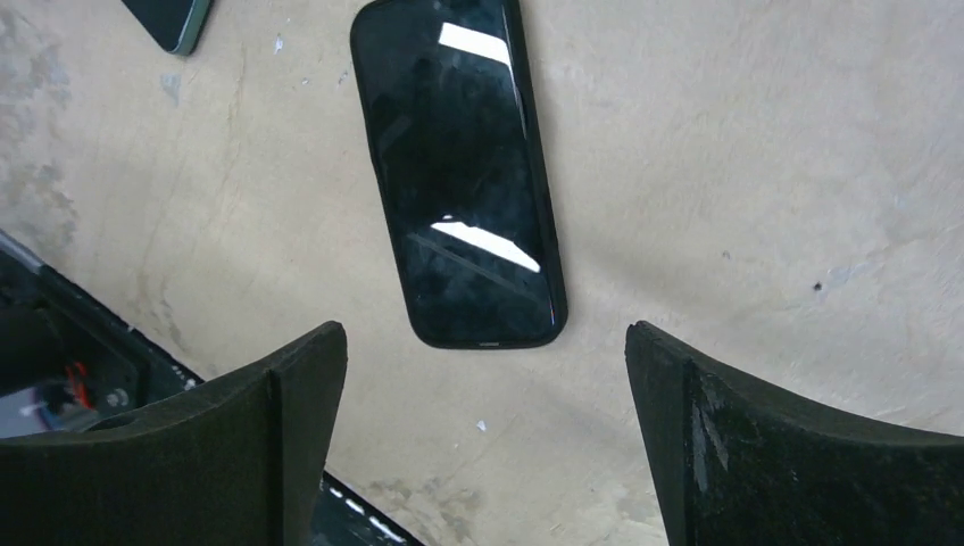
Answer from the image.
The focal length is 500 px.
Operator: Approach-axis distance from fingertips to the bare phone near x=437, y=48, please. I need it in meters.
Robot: 0.110
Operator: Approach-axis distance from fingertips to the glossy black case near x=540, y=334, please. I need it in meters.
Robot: 0.030
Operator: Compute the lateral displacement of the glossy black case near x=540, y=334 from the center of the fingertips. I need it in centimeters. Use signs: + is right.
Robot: 2.2
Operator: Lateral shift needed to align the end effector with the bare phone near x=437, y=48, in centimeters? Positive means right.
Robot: -2.0
